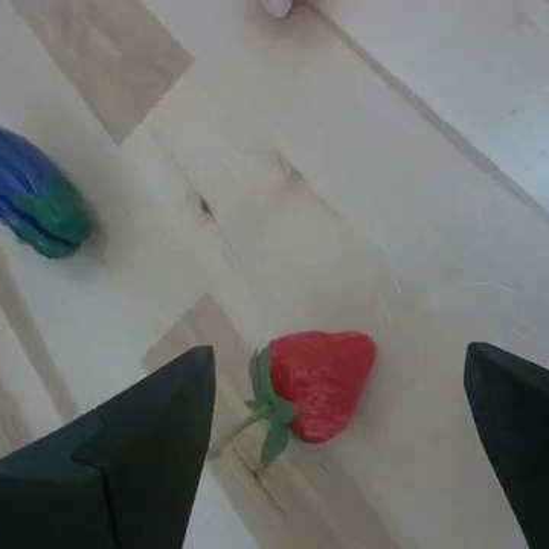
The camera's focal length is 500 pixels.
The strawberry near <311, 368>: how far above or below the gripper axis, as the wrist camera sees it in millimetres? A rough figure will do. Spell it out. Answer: Thirteen millimetres down
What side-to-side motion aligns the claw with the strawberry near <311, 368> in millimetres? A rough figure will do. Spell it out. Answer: Six millimetres left
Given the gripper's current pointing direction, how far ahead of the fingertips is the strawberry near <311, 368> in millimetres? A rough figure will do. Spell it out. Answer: Nineteen millimetres
